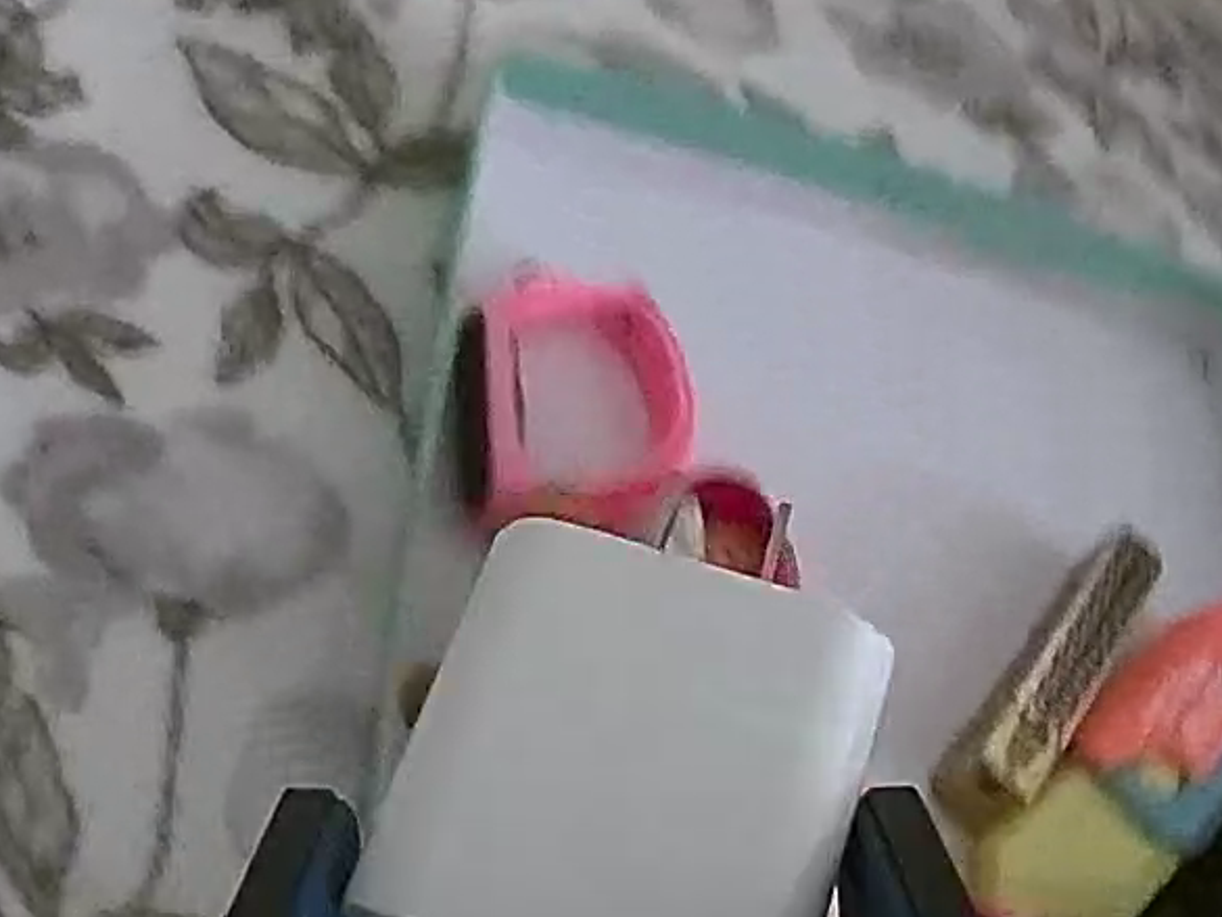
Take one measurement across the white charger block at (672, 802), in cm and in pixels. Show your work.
Actual size ≈ 3.8 cm
Endpoints: (416, 725), (841, 853)
Apparent size = √((841 - 416)² + (853 - 725)²) = 444 px
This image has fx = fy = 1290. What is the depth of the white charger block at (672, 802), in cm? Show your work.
Depth = focal length · actual size / apparent size = 1290 · 3.8 / 444 = 11.0 cm
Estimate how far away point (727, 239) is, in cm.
31.0
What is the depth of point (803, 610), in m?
0.116
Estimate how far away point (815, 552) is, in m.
0.276
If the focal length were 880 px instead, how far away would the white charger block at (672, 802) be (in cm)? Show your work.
Depth = focal length · actual size / apparent size = 880 · 3.8 / 444 = 7.5 cm
